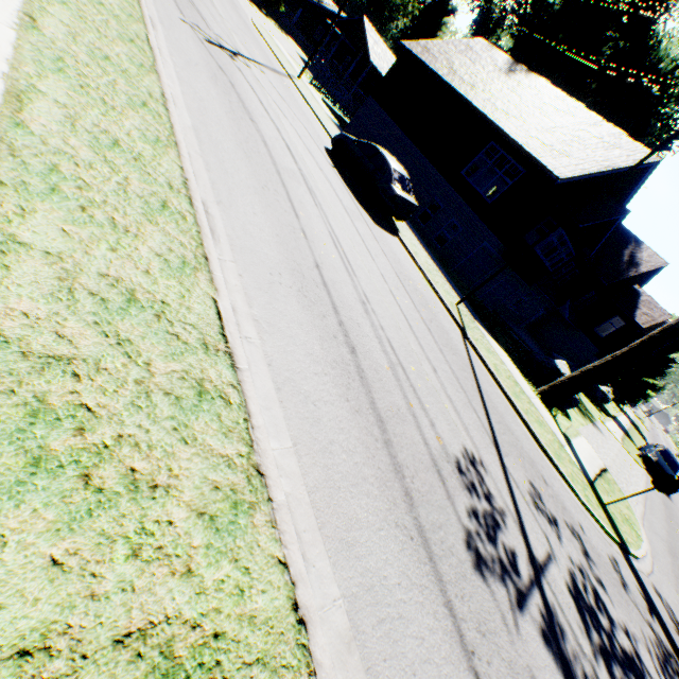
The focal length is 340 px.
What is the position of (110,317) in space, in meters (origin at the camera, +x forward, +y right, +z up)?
(2.83, -1.91, 0.18)

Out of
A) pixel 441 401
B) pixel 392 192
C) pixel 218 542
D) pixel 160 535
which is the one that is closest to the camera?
pixel 160 535

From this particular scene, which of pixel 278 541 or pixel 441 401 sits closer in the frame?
pixel 278 541

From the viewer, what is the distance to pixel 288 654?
2.23m

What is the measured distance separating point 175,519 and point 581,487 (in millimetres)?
10764

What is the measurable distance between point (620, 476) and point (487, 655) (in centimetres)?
1500

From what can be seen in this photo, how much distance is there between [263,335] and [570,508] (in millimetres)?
8269

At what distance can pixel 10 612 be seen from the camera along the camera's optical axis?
1582mm

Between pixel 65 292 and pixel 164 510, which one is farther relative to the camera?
pixel 65 292

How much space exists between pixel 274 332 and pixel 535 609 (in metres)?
5.09

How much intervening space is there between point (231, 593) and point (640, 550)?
40.2 ft

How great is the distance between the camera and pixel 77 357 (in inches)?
97.2

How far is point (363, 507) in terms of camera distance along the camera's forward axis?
3.61 metres

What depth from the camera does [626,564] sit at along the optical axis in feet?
26.6

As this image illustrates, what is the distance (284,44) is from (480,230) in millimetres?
29696

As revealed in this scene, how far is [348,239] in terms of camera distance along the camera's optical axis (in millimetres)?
8883

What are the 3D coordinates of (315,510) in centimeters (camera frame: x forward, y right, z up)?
(319, -22, -161)

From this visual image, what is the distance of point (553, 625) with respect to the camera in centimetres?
461

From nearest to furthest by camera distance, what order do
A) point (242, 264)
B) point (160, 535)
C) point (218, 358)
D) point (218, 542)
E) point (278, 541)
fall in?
1. point (160, 535)
2. point (218, 542)
3. point (278, 541)
4. point (218, 358)
5. point (242, 264)

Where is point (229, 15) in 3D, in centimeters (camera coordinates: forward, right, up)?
(1898, -614, 1812)

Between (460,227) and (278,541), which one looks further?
(460,227)

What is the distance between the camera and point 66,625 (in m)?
1.67

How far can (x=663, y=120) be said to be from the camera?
1166 inches
